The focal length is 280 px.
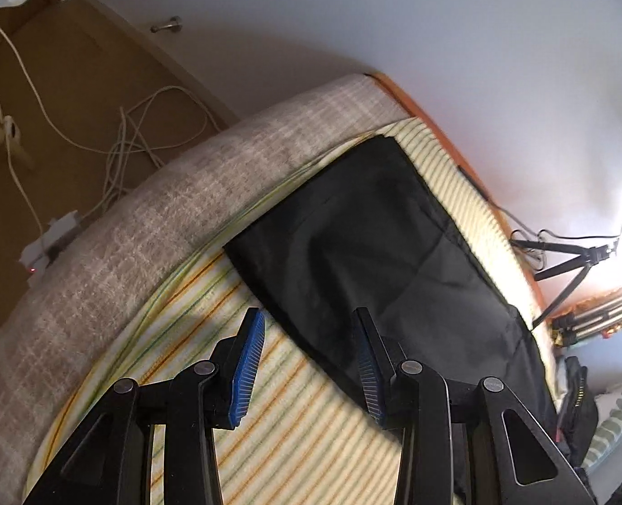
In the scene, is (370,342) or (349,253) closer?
(370,342)

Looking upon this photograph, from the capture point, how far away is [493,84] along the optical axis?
28.4cm

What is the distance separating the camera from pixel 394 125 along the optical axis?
278 millimetres

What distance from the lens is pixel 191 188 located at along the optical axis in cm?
14.5

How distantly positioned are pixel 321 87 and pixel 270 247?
0.649ft

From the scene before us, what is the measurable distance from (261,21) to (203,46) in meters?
0.178

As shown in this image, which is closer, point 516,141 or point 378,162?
point 378,162

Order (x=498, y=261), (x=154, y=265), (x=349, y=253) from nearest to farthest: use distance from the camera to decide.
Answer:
(x=154, y=265), (x=349, y=253), (x=498, y=261)

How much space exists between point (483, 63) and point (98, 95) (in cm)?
78.6

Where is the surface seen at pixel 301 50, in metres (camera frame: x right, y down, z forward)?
(-0.017, -0.359, 0.398)

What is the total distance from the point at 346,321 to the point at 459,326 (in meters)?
0.126

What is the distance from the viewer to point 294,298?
153 mm

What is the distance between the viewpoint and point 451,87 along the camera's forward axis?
32.6 cm

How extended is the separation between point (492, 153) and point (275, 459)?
0.481 meters

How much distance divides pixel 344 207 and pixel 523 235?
399 millimetres

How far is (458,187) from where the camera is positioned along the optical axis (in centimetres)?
31.0

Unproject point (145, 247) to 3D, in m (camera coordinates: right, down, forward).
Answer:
(-0.084, -0.002, 0.124)

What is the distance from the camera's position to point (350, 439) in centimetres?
13.9

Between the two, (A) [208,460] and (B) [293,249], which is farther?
(B) [293,249]

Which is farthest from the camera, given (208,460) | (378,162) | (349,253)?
(378,162)

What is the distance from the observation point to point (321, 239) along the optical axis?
174 mm

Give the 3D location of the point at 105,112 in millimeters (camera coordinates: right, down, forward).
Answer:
(-472, -316, 444)

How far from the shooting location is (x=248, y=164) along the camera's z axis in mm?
170
